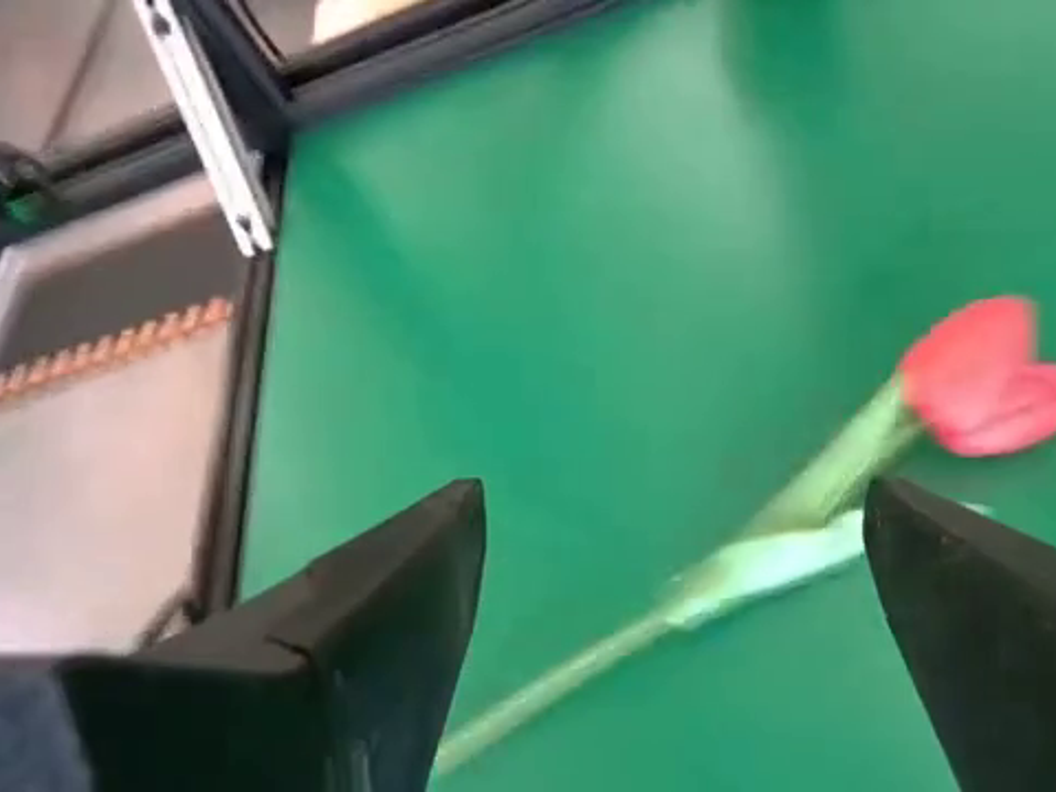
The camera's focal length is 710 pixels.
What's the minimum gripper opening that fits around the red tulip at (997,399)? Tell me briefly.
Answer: The physical width of the red tulip at (997,399) comes out to 39 mm.
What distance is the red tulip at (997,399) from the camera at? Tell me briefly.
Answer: The depth of the red tulip at (997,399) is 218 mm.
